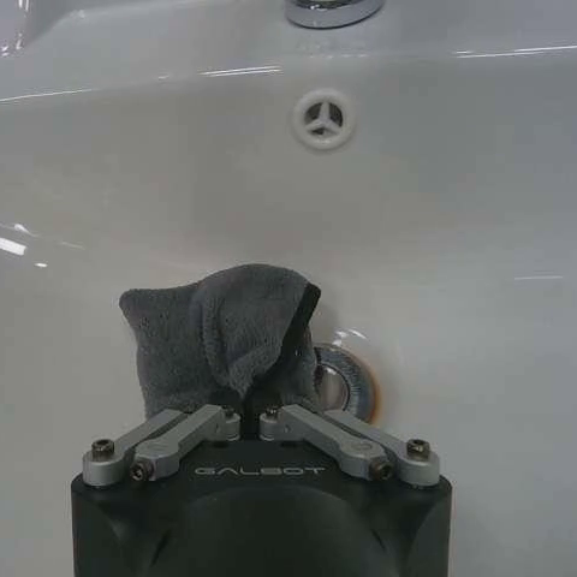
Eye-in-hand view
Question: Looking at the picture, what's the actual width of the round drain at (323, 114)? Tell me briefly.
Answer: A gripper closing on the round drain at (323, 114) needs an opening of about 2.8 cm.

